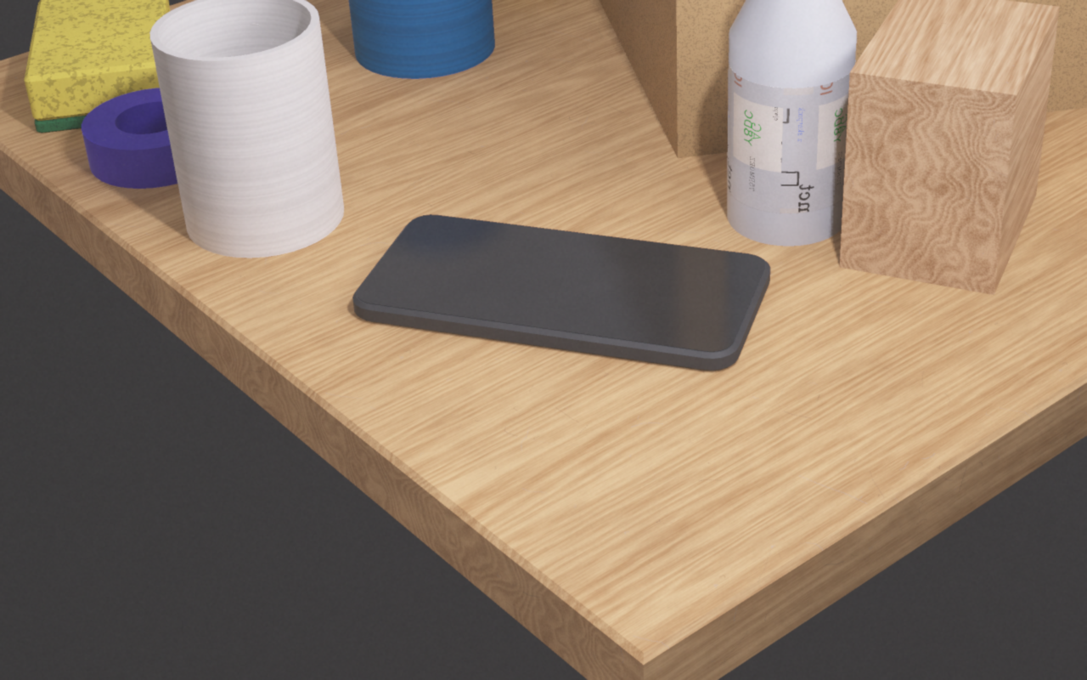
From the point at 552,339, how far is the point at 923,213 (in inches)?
5.79

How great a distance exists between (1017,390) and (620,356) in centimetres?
14.0

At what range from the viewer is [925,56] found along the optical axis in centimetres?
63.7

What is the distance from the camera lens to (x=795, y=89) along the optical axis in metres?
0.652

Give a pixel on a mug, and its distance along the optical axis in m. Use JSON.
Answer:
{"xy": [250, 124], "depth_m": 0.671}

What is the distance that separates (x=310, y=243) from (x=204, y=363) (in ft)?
4.965

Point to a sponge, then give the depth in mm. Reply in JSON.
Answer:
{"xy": [88, 57], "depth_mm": 806}

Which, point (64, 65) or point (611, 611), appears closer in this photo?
point (611, 611)

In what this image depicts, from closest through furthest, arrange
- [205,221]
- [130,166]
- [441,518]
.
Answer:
[441,518] < [205,221] < [130,166]

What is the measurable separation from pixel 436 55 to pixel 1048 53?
11.70 inches

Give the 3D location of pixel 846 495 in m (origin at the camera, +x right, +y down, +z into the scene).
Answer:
(0.098, 0.050, 0.561)

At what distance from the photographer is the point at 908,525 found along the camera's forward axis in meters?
0.570

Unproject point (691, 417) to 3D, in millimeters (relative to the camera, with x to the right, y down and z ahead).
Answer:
(51, 27, 599)

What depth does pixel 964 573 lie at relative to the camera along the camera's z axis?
1.793 metres

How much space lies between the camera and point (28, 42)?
304.9 cm

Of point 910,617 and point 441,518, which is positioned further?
point 910,617

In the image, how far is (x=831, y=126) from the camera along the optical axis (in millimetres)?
665

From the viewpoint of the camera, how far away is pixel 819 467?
0.573 meters

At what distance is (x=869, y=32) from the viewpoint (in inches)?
29.05
